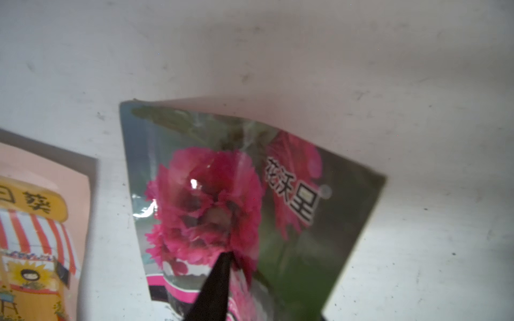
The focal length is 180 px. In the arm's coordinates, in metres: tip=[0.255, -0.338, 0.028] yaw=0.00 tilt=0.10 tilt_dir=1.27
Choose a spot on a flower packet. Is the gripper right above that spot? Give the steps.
Flower packet: at (43, 191)
Spot straight below the gripper: (253, 236)
Error right in the image: about -0.113 m
Error up in the image: about 0.031 m
Image right, in the arm's axes = (cos(yaw), sin(yaw)) = (cos(0.00), sin(0.00)) = (1.000, 0.000)
Image up, in the arm's axes = (-sin(yaw), cos(yaw)) = (0.000, 1.000)
Move = error right * image right + error up * image up = -0.113 * (1.000, 0.000) + 0.031 * (0.000, 1.000) = (-0.113, 0.031) m
New position = tip + move = (0.255, -0.338) + (-0.113, 0.031) = (0.142, -0.307) m
Distance to move = sqrt((-0.113)^2 + 0.031^2) = 0.117 m
Lined up (within 0.02 m)? 0.117 >= 0.02, so no
